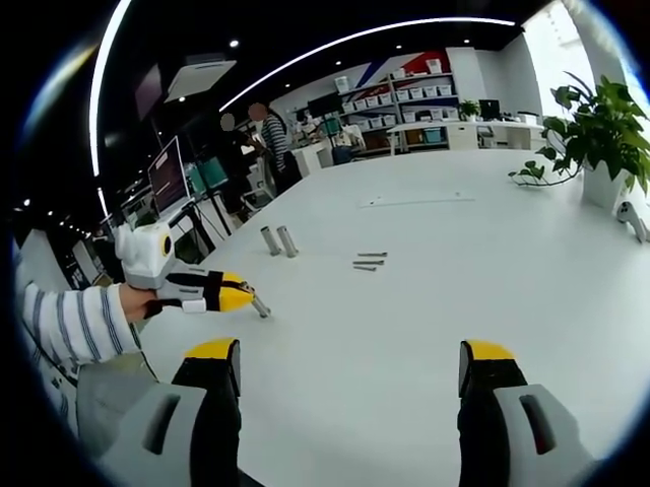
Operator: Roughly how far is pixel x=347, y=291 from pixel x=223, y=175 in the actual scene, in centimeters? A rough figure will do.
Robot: About 179cm, straight-line.
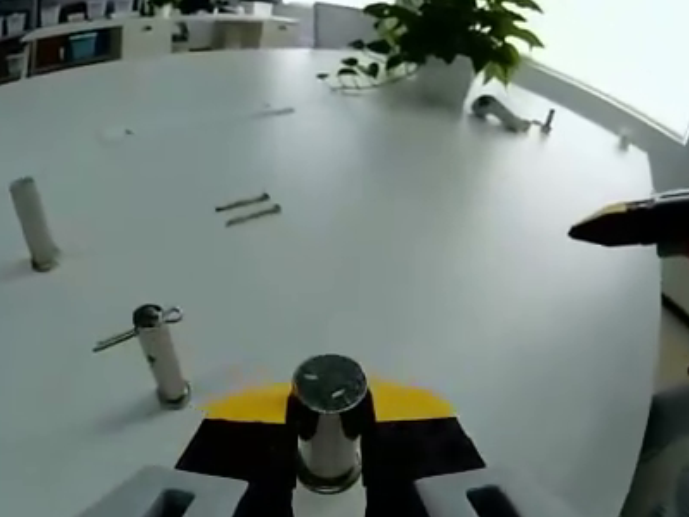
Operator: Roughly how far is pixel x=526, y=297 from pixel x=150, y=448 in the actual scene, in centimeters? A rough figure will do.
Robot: About 29cm, straight-line.
